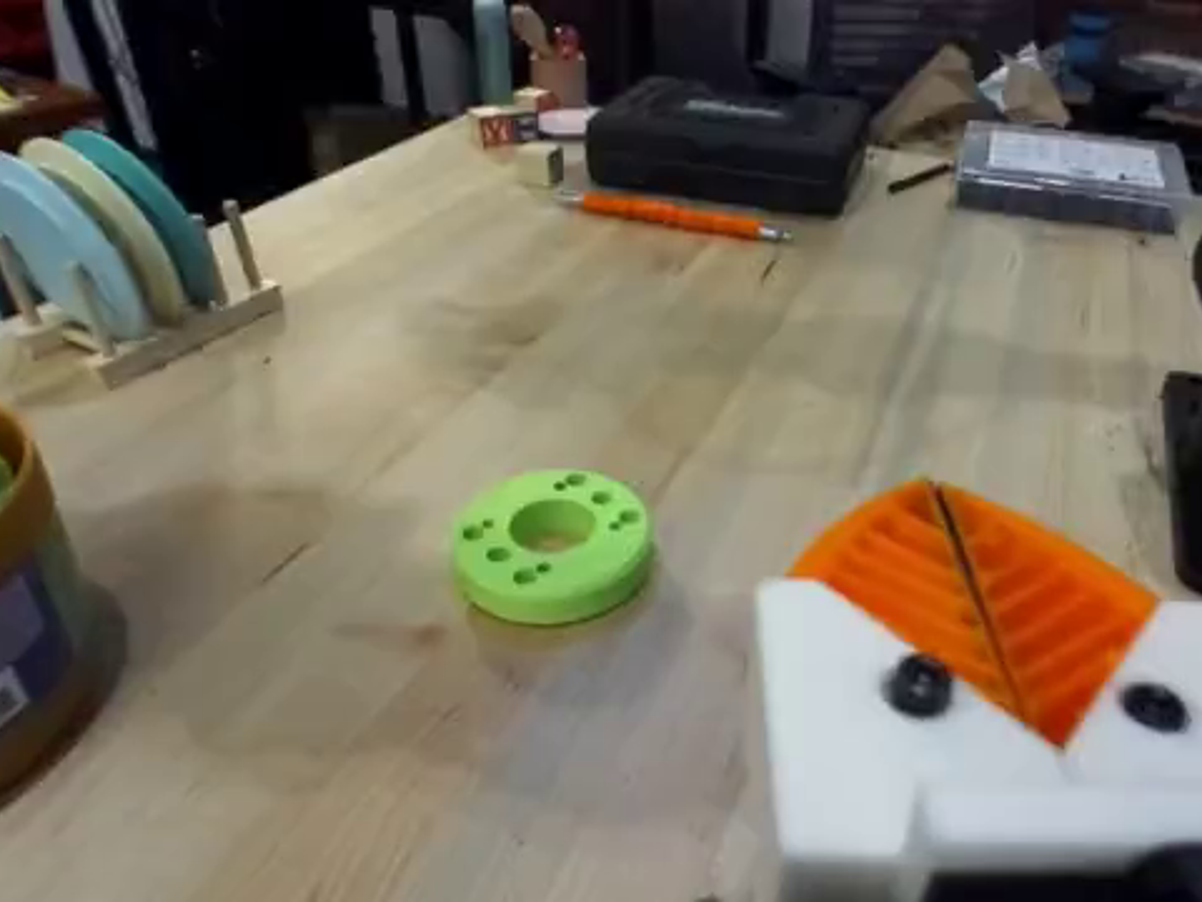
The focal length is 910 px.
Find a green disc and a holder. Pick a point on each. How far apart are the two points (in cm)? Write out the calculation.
Green disc: at (554, 529), depth ≈ 42.0 cm
Holder: at (118, 362), depth ≈ 51.5 cm
Difference across the image ≈ 27.7 cm
Depth difference = 51.5 − 42.0 = 9.5 cm
Distance = √(difference across the image² + depth difference²) = √(27.7² + 9.5²) = 29.3 cm
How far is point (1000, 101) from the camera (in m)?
1.105
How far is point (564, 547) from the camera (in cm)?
41.5
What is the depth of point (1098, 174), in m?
0.816
